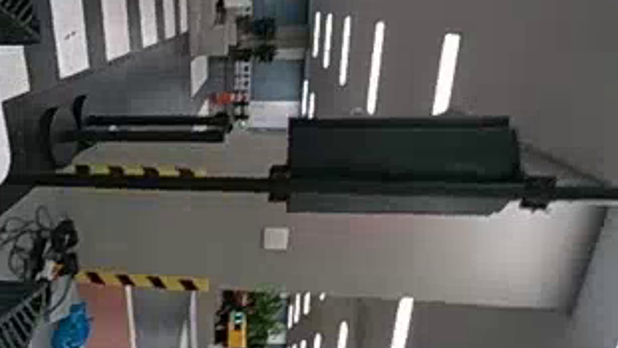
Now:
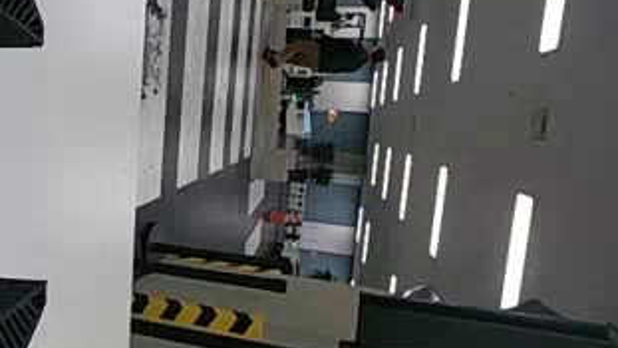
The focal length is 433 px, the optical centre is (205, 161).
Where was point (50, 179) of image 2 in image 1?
out of view
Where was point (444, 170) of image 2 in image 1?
[380, 26]
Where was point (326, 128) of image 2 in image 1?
[266, 1]
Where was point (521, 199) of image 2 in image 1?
[449, 39]
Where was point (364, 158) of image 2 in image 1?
[306, 29]
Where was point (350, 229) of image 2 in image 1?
[296, 103]
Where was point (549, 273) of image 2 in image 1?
[470, 105]
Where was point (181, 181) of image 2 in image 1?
[112, 54]
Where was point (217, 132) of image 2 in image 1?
[146, 1]
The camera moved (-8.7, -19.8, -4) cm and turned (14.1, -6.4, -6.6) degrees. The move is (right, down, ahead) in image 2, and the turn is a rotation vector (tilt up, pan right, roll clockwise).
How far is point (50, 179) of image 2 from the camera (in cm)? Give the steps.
In image 1: out of view, so can't triangulate
Depth by eye: about 39.4 cm
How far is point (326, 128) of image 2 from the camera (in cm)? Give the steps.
In image 1: (266, 1)
Lens distortion: small
Corrected for the turn = (266, 1) rotated by (-14.1, 6.4, 6.6) degrees = (323, 122)
Disparity in y = 122 - 128 = -6 px, too small to triangulate
Depth by eye: about 1152.7 cm
